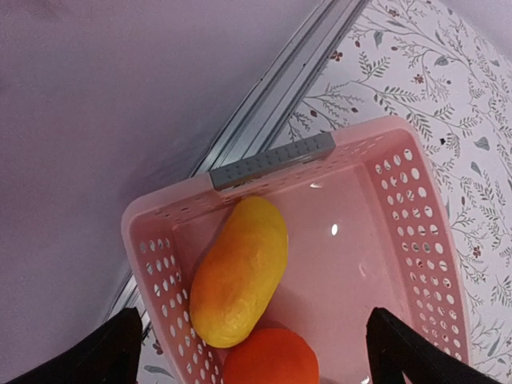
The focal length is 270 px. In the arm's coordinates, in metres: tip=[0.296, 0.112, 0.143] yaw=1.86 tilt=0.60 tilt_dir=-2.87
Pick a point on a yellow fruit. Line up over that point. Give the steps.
Yellow fruit: pixel (238, 275)
Spot straight below the gripper: (253, 284)
Gap right in the picture ≈ -0.010 m
Gap up in the picture ≈ 0.006 m
Picture right, in the arm's axes = (cos(yaw), sin(yaw)) = (cos(1.86), sin(1.86)) = (-0.285, 0.958)
Picture up, in the arm's axes = (-sin(yaw), cos(yaw)) = (-0.958, -0.285)
Move = gap right × picture right + gap up × picture up = -0.010 × (-0.285, 0.958) + 0.006 × (-0.958, -0.285) = (-0.003, -0.011) m
Goal = tip + move = (0.296, 0.112) + (-0.003, -0.011) = (0.293, 0.101) m
Length of the move = √((-0.003)² + (-0.011)²) = 0.011 m
Lined up before moving (within 0.02 m)? 0.011 < 0.02, so yes
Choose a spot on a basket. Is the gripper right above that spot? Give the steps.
Basket: pixel (354, 194)
Spot straight below the gripper: (253, 284)
Gap right in the picture ≈ 0.094 m
Gap up in the picture ≈ 0.068 m
Picture right, in the arm's axes = (cos(yaw), sin(yaw)) = (cos(1.86), sin(1.86)) = (-0.285, 0.958)
Picture up, in the arm's axes = (-sin(yaw), cos(yaw)) = (-0.958, -0.285)
Move = gap right × picture right + gap up × picture up = 0.094 × (-0.285, 0.958) + 0.068 × (-0.958, -0.285) = (-0.092, 0.071) m
Goal = tip + move = (0.296, 0.112) + (-0.092, 0.071) = (0.204, 0.183) m
Length of the move = √((-0.092)² + 0.071²) = 0.116 m
Lined up (within 0.02 m)? 0.116 ≥ 0.02, so no
